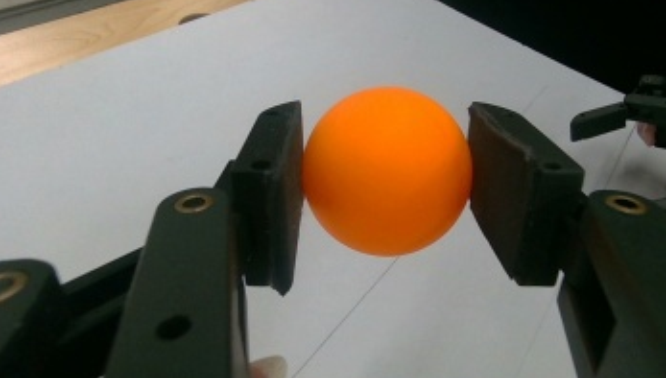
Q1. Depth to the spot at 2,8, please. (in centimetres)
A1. 153.8

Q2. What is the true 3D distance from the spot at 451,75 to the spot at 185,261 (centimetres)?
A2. 39.7

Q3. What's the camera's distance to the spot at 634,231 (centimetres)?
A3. 6.6

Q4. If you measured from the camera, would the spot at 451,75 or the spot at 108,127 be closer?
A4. spot at 108,127

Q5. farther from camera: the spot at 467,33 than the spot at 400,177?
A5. Yes.

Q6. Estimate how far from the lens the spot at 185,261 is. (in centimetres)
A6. 6.4

